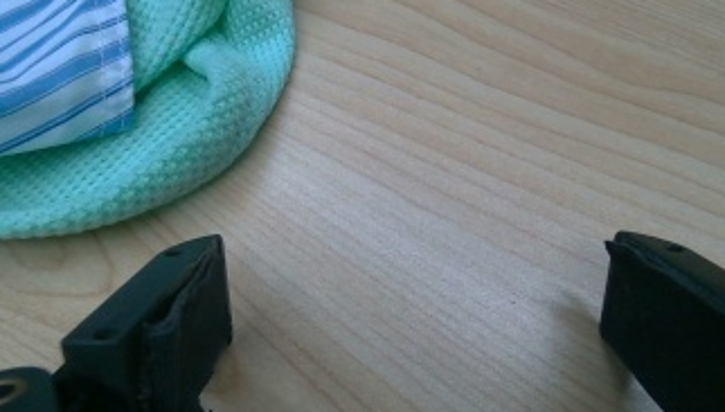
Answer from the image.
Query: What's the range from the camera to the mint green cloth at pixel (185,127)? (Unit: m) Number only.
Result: 0.113
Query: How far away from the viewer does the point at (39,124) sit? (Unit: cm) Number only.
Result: 11.4
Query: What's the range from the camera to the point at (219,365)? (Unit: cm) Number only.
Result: 9.9
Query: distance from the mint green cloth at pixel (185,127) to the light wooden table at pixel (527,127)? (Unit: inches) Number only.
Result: 3.4
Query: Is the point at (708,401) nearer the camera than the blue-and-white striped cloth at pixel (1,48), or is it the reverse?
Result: point at (708,401)
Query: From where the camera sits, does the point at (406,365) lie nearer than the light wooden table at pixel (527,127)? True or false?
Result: True.
